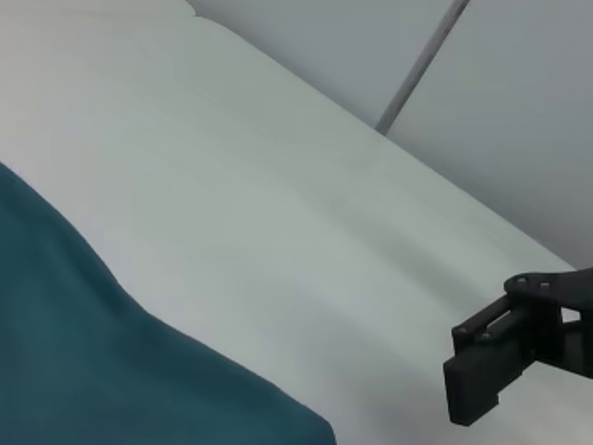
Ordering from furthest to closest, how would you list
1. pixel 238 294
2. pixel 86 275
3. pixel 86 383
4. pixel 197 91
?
pixel 197 91 → pixel 238 294 → pixel 86 275 → pixel 86 383

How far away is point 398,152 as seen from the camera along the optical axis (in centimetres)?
84.1

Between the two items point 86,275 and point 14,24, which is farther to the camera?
point 14,24

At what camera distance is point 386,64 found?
85.9 centimetres

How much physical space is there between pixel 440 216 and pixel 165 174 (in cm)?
26.5

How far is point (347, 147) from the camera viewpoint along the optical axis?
775 mm

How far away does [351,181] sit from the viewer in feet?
2.336

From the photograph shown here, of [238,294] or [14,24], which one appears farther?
[14,24]

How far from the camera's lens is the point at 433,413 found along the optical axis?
1.595 feet

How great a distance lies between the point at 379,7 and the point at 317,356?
450 mm

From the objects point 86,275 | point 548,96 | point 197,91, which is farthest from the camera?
point 548,96

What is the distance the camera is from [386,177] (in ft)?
2.506

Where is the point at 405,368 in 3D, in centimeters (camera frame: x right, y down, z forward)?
(5.3, 7.2, 51.2)

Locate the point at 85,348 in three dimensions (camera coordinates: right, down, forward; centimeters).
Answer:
(-7.9, 4.7, 38.6)

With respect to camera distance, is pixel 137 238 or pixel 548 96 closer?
pixel 137 238

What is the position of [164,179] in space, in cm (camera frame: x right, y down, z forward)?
(-7.1, -2.3, 55.0)

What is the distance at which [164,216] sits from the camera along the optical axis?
0.513m

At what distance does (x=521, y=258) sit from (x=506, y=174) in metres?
0.106

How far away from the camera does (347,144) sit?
0.784 metres

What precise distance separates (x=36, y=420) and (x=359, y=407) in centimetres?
16.3

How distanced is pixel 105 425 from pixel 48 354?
3.7cm

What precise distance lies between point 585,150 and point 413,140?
5.47 inches

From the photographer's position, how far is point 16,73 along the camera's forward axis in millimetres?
563
